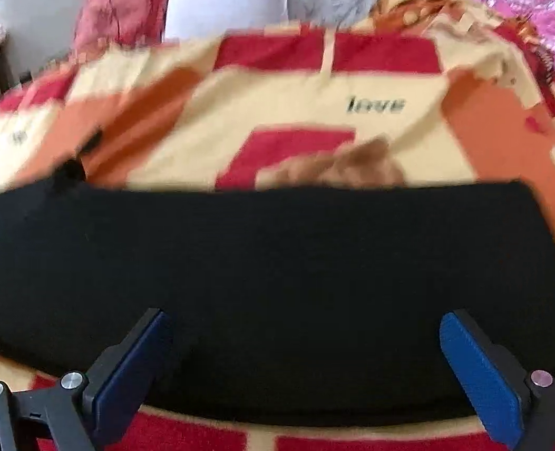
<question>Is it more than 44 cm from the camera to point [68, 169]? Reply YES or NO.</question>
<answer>NO</answer>
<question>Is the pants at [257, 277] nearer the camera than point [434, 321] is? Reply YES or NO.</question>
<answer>NO</answer>
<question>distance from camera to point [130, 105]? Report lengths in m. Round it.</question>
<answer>0.28</answer>
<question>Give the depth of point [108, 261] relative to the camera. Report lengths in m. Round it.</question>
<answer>0.15</answer>
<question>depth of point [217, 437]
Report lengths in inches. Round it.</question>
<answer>4</answer>
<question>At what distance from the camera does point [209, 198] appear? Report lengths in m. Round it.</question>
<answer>0.17</answer>
